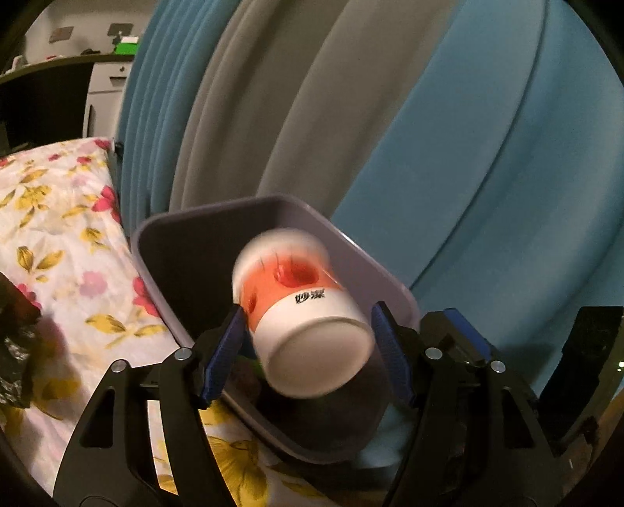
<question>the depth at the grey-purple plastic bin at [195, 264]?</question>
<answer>That's 23.3 centimetres.</answer>
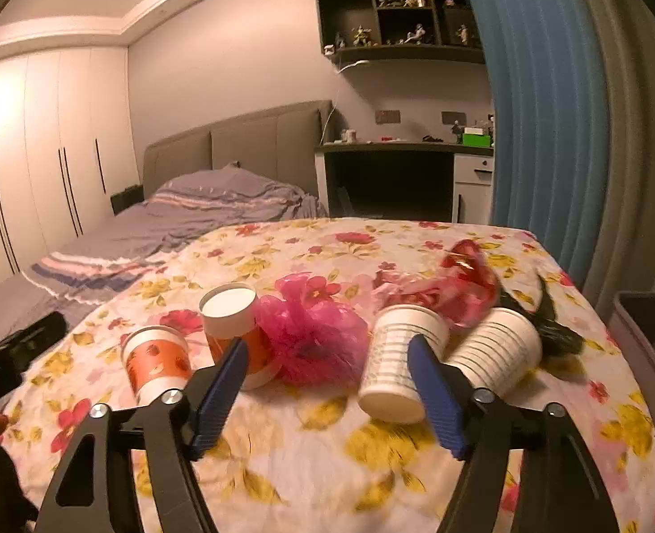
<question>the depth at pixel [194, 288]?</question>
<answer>That's 42.0 centimetres.</answer>
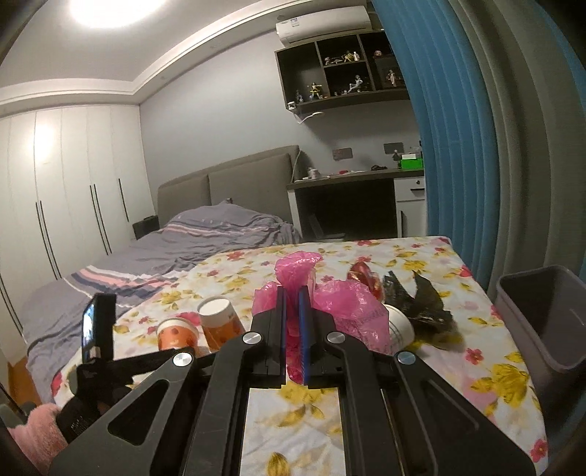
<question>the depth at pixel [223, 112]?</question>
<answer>That's 205.7 centimetres.</answer>
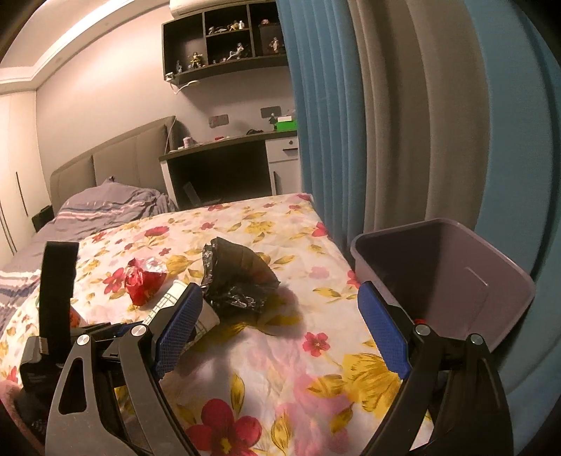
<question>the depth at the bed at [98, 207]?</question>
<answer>That's 125.4 centimetres.</answer>
